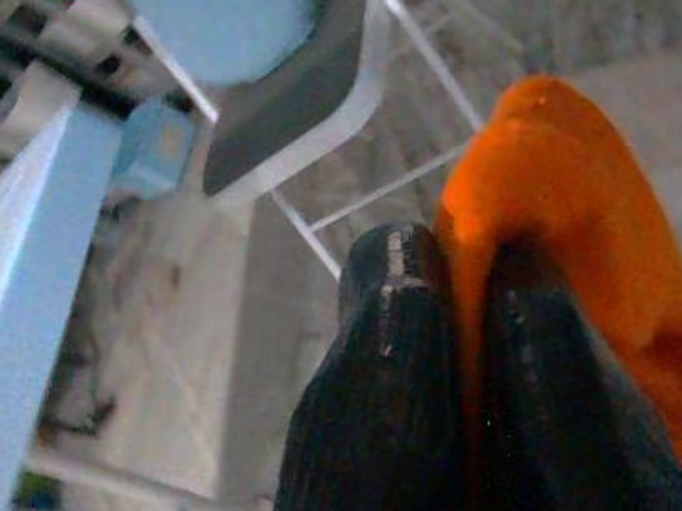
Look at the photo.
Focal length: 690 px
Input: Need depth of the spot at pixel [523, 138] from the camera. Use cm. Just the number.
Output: 8.3
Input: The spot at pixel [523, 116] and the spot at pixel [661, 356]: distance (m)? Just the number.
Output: 0.052
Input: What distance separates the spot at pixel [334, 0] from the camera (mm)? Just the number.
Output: 932
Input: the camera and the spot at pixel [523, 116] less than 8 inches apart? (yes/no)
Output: yes
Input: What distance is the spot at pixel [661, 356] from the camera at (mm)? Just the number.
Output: 110
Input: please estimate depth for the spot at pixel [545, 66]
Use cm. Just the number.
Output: 113.2
